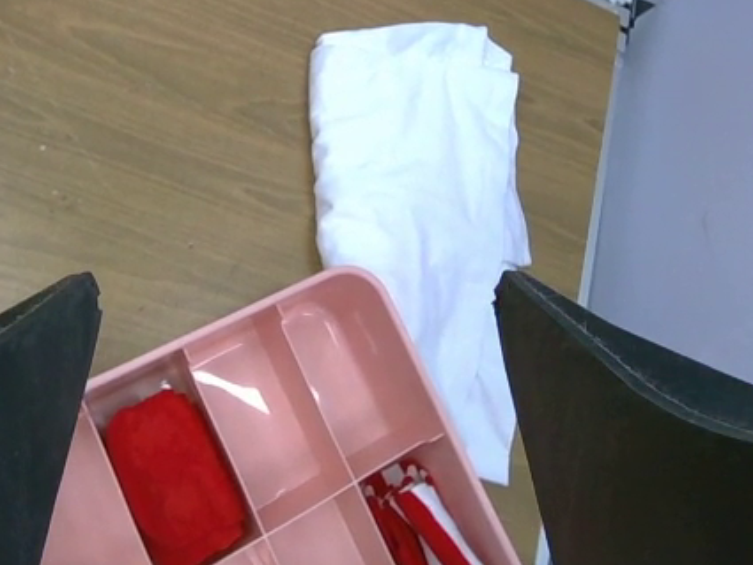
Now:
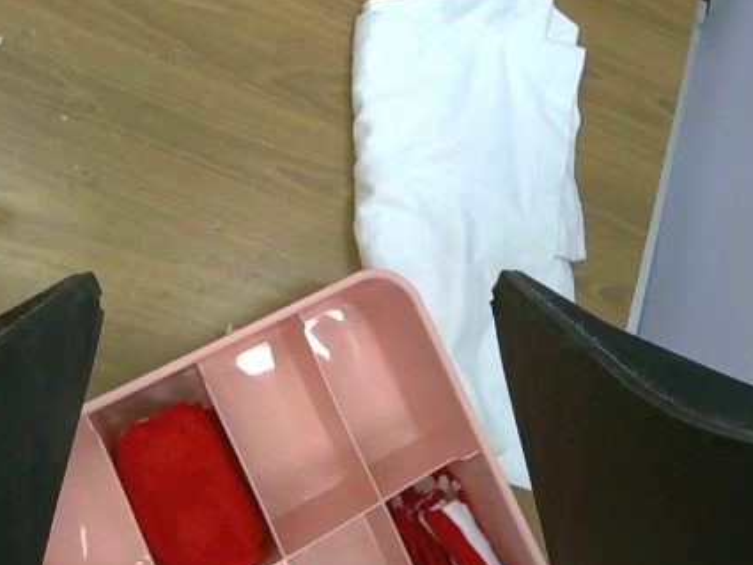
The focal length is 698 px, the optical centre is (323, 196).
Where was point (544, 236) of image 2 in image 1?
[492, 243]
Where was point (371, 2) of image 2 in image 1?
[323, 37]
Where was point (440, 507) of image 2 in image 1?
[409, 489]
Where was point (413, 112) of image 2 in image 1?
[366, 134]
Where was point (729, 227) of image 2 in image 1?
[657, 230]
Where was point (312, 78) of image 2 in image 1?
[273, 107]
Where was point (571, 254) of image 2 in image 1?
[517, 259]
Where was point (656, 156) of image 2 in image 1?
[589, 170]
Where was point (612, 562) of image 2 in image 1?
on the gripper
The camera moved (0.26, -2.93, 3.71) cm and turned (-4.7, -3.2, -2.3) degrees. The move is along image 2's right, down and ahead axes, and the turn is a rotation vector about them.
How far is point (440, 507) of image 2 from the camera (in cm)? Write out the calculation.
Same point in image 1: (409, 489)
Lens distortion: small
Without the rotation = (409, 489) rotated by (4.7, 3.2, 2.3) degrees = (435, 430)
Disparity in y = 430 - 507 = -77 px
Pixels from centre = 430 - 196 = 234 px
Depth = (focal length · move down - pixels from centre · move ahead) / disparity = (698 · (-2.93) - 234 · 3.71) / (-77) = (-2045.14 - 868.14) / (-77) = -2913.28 / (-77) = 37.8 cm
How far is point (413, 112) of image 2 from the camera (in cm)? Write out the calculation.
Same point in image 1: (366, 134)
Lens distortion: small
Without the rotation = (366, 134) rotated by (4.7, 3.2, 2.3) degrees = (410, 78)
Disparity in y = 78 - 112 = -34 px
Pixels from centre = 78 - 196 = -118 px
Depth = (focal length · move down - pixels from centre · move ahead) / disparity = (698 · (-2.93) - (-118) · 3.71) / (-34) = (-2045.14 - (-437.78)) / (-34) = -1607.36 / (-34) = 47.3 cm
